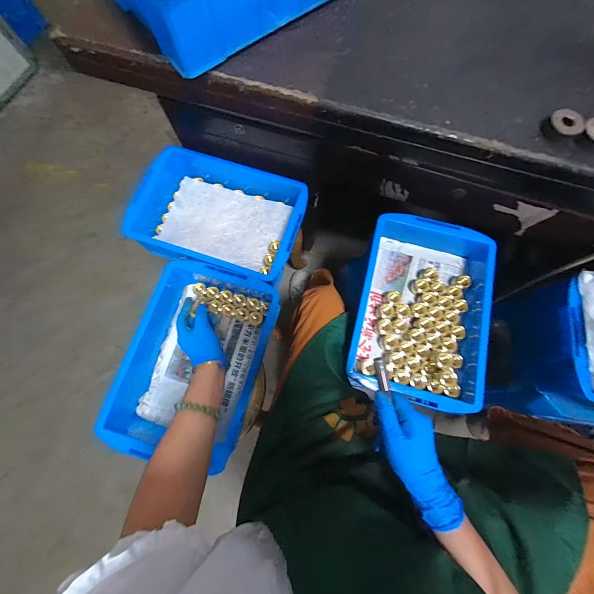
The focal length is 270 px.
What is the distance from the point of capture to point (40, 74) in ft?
4.34

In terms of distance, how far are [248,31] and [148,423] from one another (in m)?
0.69

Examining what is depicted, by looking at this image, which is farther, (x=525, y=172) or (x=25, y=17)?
(x=25, y=17)

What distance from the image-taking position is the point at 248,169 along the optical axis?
0.63 meters

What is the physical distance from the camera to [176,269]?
535mm

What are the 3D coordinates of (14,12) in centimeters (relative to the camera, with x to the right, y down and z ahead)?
(-127.1, -128.0, 119.4)

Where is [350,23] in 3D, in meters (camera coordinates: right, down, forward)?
(0.078, -0.398, 0.387)

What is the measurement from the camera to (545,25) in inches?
15.58

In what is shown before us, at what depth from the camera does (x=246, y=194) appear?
655 millimetres

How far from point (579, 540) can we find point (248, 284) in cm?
61.8

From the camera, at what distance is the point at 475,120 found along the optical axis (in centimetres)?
35.2

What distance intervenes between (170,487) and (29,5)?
2.14 metres

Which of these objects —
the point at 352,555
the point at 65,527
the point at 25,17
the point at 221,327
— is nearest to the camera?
the point at 352,555

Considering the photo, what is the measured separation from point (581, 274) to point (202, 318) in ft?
2.31

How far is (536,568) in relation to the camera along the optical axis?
0.35 meters

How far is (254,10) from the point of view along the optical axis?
352 mm

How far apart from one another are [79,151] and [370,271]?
152.8cm

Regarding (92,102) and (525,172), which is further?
(92,102)

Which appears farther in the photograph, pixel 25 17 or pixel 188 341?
pixel 25 17

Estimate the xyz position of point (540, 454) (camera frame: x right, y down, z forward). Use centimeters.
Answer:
(43.2, 28.0, 47.2)

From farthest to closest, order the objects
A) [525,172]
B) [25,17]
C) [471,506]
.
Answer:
1. [25,17]
2. [471,506]
3. [525,172]

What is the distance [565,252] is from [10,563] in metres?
1.94

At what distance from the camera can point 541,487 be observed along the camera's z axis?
403mm
